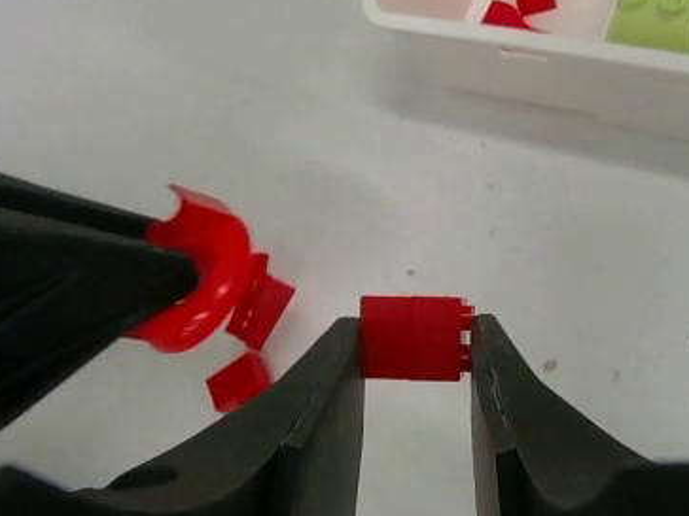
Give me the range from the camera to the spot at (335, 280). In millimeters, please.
~326 millimeters

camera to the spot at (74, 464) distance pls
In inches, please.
~14.2 inches

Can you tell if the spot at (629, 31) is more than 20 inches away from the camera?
no

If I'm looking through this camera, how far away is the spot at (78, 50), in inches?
~18.0 inches

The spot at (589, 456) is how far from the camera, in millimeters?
~77 millimeters

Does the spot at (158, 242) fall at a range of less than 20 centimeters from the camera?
no

